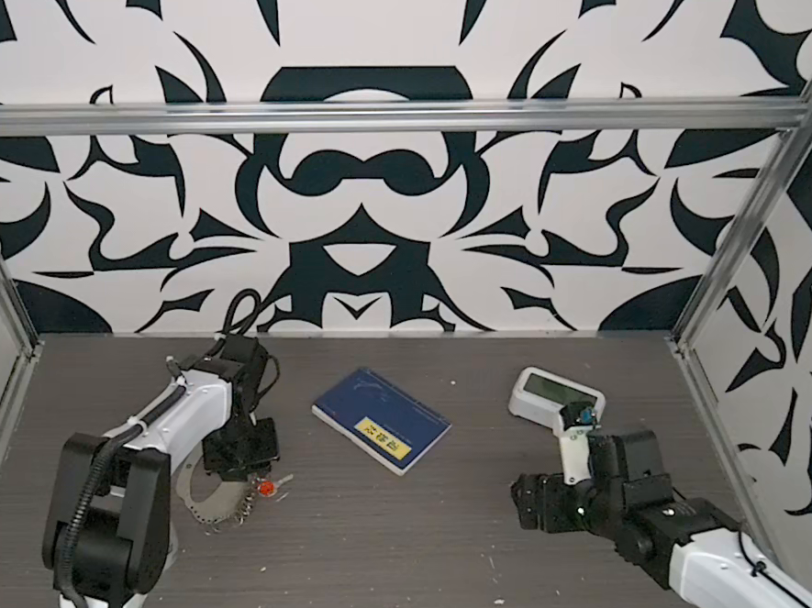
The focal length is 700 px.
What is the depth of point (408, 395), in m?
1.139
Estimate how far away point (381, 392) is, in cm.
114.4
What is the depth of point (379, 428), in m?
1.087
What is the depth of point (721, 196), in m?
1.058
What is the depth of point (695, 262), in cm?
115.9
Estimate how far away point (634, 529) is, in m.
0.628
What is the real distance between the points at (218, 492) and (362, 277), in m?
0.440
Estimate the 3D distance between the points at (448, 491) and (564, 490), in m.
0.286
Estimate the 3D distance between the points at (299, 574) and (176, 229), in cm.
57.2
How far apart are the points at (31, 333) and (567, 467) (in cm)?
95.3
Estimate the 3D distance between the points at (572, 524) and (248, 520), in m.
0.445
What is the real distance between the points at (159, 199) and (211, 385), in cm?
46.0
